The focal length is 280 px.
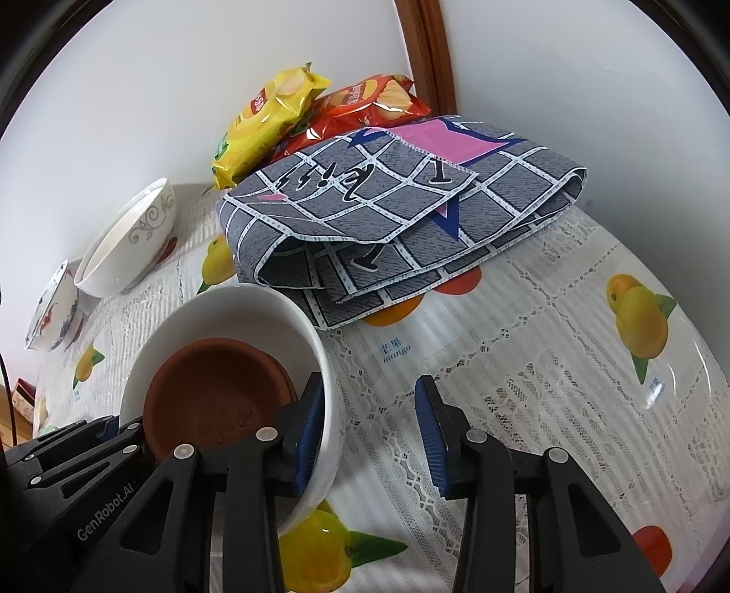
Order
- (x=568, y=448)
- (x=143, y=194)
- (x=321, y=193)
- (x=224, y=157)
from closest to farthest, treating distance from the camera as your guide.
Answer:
(x=568, y=448)
(x=321, y=193)
(x=224, y=157)
(x=143, y=194)

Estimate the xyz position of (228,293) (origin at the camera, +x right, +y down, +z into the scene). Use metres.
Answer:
(-0.070, -0.009, 0.126)

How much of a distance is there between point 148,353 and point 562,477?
7.25 inches

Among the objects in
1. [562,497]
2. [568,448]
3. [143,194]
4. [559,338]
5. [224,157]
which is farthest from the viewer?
[143,194]

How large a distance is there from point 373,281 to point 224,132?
1.276 ft

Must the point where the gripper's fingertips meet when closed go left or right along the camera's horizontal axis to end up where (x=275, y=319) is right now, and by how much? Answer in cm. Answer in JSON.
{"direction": "left", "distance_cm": 4.7}

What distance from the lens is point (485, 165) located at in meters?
0.184

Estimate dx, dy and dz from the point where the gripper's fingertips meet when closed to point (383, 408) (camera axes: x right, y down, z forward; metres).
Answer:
(0.005, 0.013, 0.008)

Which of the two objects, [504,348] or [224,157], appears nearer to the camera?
[504,348]

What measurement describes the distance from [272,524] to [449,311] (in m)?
0.141

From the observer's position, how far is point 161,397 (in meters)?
0.102

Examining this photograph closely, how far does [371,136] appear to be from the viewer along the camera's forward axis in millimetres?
213

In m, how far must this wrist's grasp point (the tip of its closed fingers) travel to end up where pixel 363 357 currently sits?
0.029

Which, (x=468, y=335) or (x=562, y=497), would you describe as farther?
(x=468, y=335)

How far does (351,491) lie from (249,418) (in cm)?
6.1

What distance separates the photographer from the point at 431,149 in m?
0.201

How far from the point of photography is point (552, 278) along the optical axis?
0.513 ft

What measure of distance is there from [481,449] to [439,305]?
105mm

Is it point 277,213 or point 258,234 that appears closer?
point 258,234

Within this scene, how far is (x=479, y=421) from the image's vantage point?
0.123 m

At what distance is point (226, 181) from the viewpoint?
0.294 m

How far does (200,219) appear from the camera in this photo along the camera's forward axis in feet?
1.007

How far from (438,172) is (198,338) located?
19.8 centimetres

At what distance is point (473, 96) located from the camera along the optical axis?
0.343m

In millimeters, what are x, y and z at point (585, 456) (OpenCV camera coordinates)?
(108, 74, 97)

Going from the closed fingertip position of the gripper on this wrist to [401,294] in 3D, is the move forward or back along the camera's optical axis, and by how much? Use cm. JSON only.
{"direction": "forward", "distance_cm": 3.4}

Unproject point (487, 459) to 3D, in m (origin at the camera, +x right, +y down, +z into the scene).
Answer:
(0.031, 0.040, 0.063)
